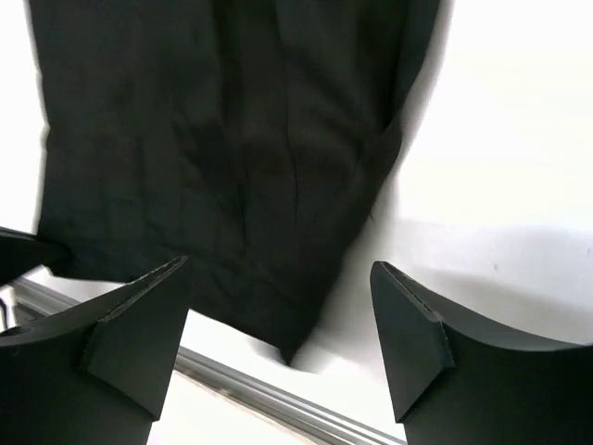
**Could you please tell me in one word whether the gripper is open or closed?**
Open

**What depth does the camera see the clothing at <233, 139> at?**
The clothing at <233, 139> is at a depth of 25.6 cm.

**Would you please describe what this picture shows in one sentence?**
Two dark gripper jaws frame a piece of creased black fabric on a white surface, with a grey metal bar running along the lower part of the view.

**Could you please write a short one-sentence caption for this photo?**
A black piece of fabric lies on a white surface in front of a robot gripper.

